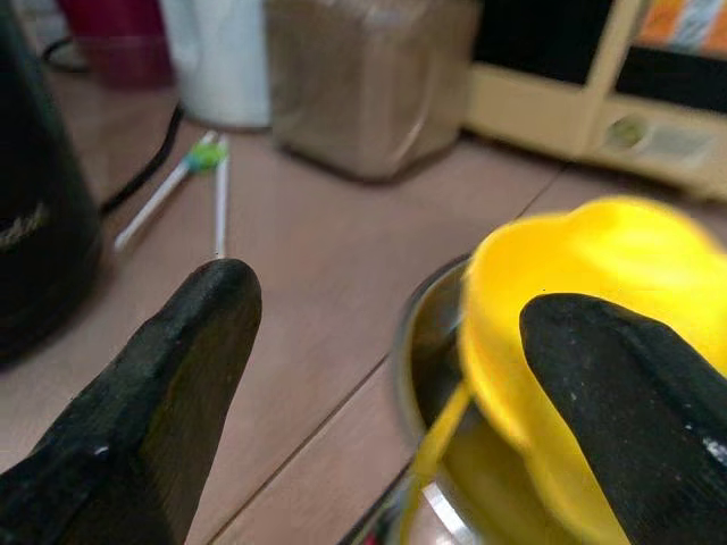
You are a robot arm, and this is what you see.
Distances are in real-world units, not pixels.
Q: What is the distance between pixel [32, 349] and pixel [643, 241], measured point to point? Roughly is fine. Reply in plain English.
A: Approximately 256 millimetres.
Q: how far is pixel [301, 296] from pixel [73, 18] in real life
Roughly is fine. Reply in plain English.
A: It's about 333 millimetres.
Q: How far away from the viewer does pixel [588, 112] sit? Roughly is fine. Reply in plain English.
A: Close to 294 millimetres.
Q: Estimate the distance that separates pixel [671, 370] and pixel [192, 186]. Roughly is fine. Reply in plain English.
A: roughly 280 millimetres
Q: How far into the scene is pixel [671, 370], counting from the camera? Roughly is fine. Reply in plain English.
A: It's 65 millimetres away.
